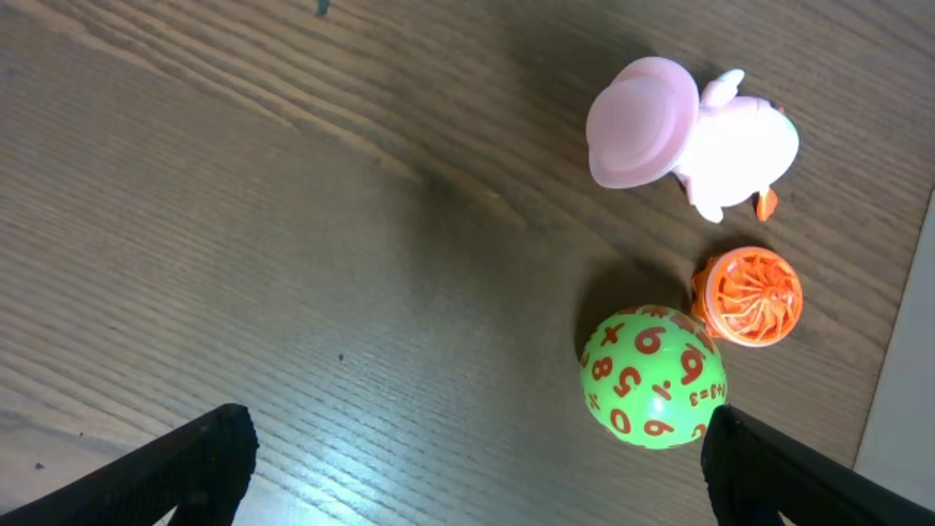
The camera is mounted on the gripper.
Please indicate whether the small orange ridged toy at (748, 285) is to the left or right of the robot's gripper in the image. Right
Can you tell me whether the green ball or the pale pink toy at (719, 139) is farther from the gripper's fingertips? The pale pink toy
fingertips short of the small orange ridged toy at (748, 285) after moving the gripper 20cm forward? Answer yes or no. No
